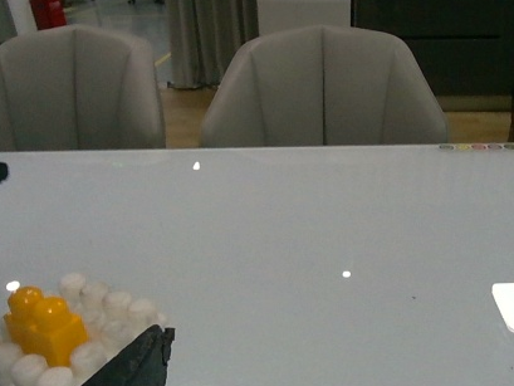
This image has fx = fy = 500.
width across the block: 2.6 inches.
